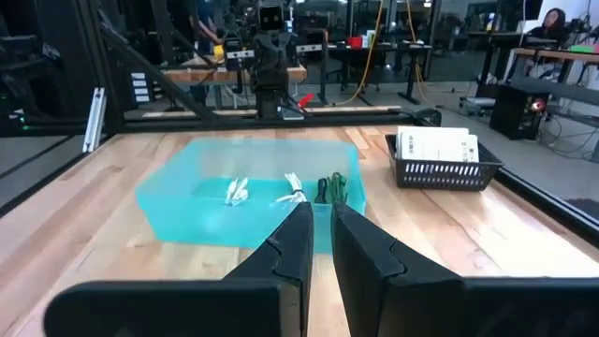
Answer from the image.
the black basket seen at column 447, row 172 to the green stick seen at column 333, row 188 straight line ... 17.1 centimeters
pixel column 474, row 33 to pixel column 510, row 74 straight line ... 83.3 centimeters
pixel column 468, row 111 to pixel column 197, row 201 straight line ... 424.0 centimeters
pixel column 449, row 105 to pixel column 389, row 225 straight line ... 425.7 centimeters
